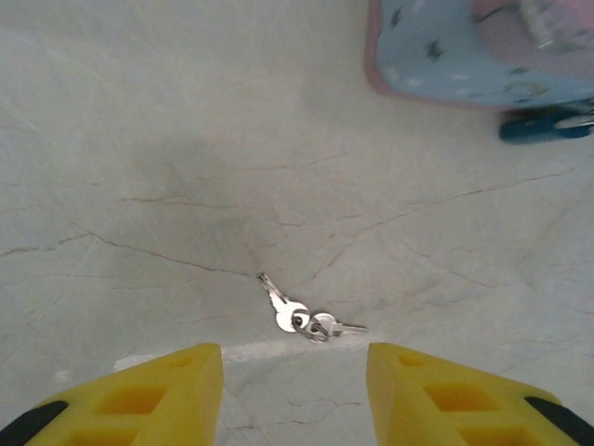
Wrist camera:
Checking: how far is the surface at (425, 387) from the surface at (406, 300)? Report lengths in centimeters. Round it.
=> Just about 11 cm.
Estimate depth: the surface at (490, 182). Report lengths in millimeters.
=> 174 mm from the camera.
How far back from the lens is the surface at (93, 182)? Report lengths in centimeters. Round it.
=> Depth: 13 cm.
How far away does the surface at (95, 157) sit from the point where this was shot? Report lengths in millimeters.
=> It's roughly 125 mm from the lens.
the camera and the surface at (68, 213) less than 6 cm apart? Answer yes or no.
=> No
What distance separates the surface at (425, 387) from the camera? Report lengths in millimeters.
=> Somewhere near 68 mm.
